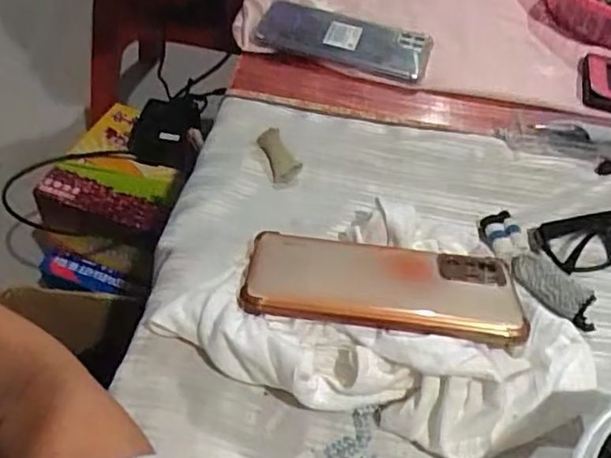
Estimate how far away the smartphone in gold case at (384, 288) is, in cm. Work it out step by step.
Opposite edges: (246, 270), (523, 308)
True size ≈ 17.0 cm
Apparent size = √((523 - 246)² + (308 - 270)²) = 280 px
Focal length ≈ 610 px
Distance from the camera = focal length · true size / apparent size = 610 · 17.0 / 280 = 37.0 cm
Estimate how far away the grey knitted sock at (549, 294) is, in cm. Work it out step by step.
Opposite edges: (511, 266), (594, 325)
True size ≈ 6.7 cm
Apparent size = √((594 - 511)² + (325 - 266)²) = 102 px
Distance from the camera = focal length · true size / apparent size = 610 · 6.7 / 102 = 40.1 cm
